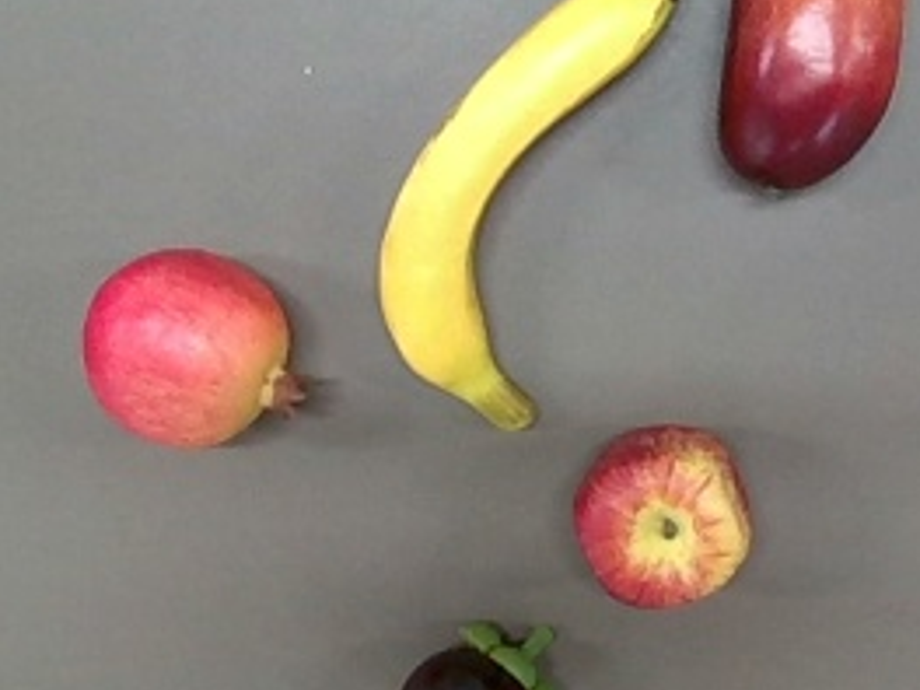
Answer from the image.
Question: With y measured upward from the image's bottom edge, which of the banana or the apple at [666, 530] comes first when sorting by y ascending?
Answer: the apple

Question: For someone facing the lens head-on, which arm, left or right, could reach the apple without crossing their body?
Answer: left

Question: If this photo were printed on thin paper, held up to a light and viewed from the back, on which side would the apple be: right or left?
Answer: left

